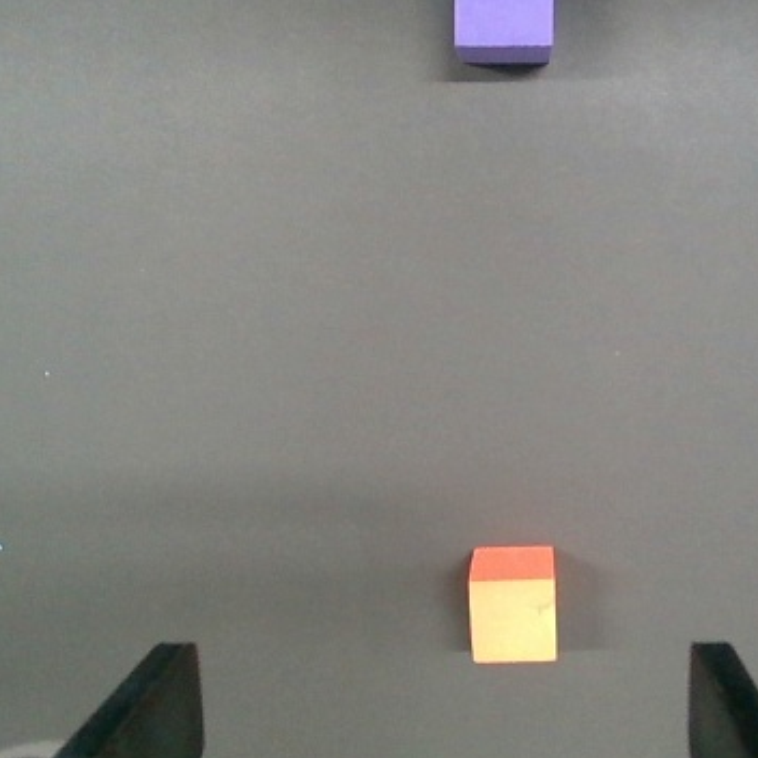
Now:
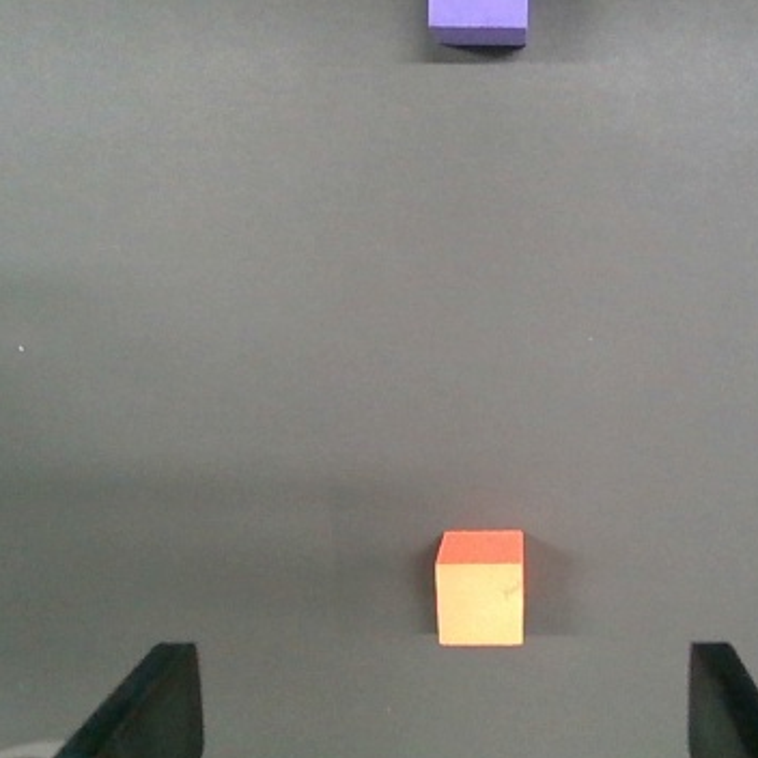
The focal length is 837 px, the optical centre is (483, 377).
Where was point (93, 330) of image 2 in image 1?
[119, 354]
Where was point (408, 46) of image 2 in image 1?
[432, 66]
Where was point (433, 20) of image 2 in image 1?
[460, 40]
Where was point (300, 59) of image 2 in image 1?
[324, 80]
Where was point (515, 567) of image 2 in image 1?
[547, 583]
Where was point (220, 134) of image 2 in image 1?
[245, 156]
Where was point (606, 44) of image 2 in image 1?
[628, 60]
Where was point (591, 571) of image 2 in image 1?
[621, 585]
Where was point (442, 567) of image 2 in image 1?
[474, 584]
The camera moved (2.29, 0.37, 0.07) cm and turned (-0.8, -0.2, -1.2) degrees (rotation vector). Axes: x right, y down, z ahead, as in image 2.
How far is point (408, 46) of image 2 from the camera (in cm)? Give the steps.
In image 1: (432, 66)
Lens distortion: small
Without the rotation = (432, 66) rotated by (0.8, 0.2, 1.2) degrees = (441, 52)
Parallax in x = 441 − 408 = 33 px
Pixels from centre = 441 − 483 = -42 px
Depth = (focal length × move right − pixels from centre × move ahead) ÷ parallax = (837 × 2.29 − (-42) × 0.07) ÷ 33 = (1916.73 − (-2.94)) ÷ 33 = 1919.67 ÷ 33 = 58.2 cm
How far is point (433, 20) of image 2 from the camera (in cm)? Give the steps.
In image 1: (460, 40)
Lens distortion: small
Without the rotation = (460, 40) rotated by (0.8, 0.2, 1.2) degrees = (470, 26)
Parallax in x = 470 − 433 = 37 px
Pixels from centre = 470 − 483 = -13 px
Depth = (focal length × move right − pixels from centre × move ahead) ÷ parallax = (837 × 2.29 − (-13) × 0.07) ÷ 37 = (1916.73 − (-0.91)) ÷ 37 = 1917.64 ÷ 37 = 51.8 cm
